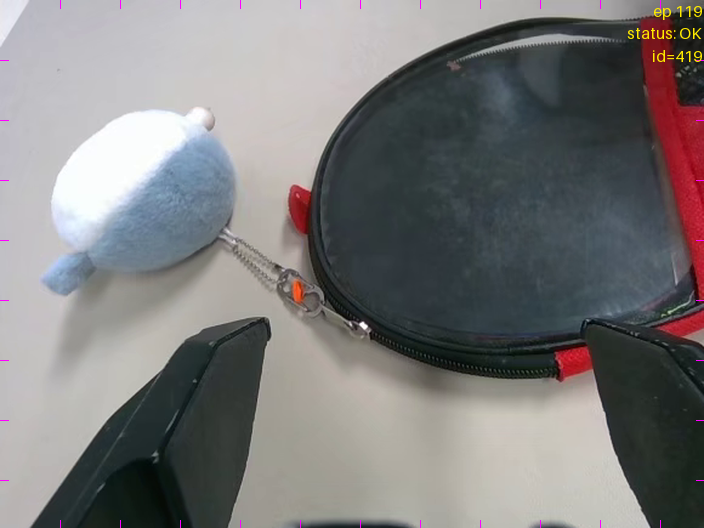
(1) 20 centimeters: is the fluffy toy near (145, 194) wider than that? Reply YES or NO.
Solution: NO
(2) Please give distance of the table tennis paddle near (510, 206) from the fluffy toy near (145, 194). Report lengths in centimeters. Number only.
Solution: 14.7
